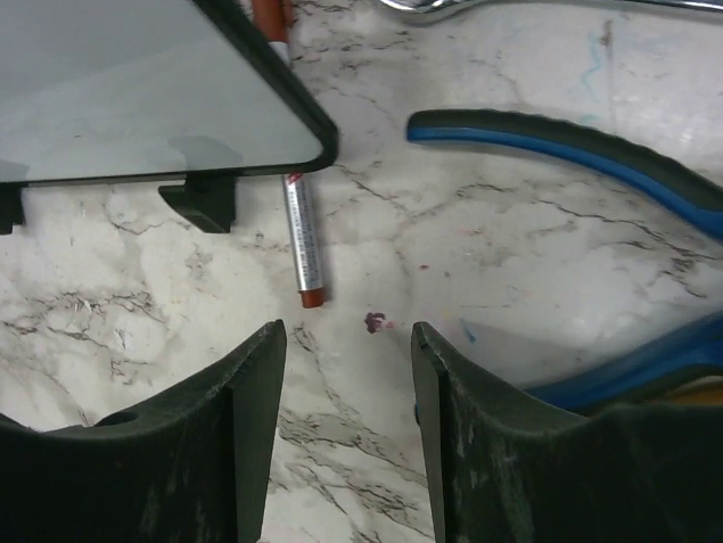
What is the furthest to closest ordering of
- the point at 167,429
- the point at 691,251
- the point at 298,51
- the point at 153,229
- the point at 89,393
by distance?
the point at 89,393
the point at 153,229
the point at 298,51
the point at 691,251
the point at 167,429

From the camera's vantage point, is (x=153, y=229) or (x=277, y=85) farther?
(x=153, y=229)

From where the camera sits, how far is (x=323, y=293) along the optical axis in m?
0.181

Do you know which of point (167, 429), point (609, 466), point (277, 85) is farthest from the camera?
point (277, 85)

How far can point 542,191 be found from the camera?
5.69 inches

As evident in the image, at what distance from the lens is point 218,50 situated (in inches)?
3.86

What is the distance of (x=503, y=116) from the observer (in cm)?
13.2

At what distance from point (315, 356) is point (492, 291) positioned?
78 millimetres

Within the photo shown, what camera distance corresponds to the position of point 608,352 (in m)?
0.145

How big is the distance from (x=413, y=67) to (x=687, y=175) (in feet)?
0.293

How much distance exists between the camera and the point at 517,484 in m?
0.052

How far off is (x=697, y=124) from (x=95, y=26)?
15.7 cm

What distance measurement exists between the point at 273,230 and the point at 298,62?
66mm

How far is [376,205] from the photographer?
0.547ft

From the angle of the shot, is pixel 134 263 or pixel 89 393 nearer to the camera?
pixel 134 263

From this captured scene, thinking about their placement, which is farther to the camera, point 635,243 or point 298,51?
point 298,51

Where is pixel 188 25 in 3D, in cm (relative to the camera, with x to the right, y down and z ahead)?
(-3.6, -5.0, 9.1)

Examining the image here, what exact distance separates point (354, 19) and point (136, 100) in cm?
8.1

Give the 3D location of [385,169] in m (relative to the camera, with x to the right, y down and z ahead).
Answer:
(0.009, -0.037, 0.163)

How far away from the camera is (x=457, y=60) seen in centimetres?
14.7

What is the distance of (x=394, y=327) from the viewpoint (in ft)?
0.566

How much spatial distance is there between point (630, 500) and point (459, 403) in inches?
2.03

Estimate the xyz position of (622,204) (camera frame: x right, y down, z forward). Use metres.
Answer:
(0.081, -0.021, 0.137)
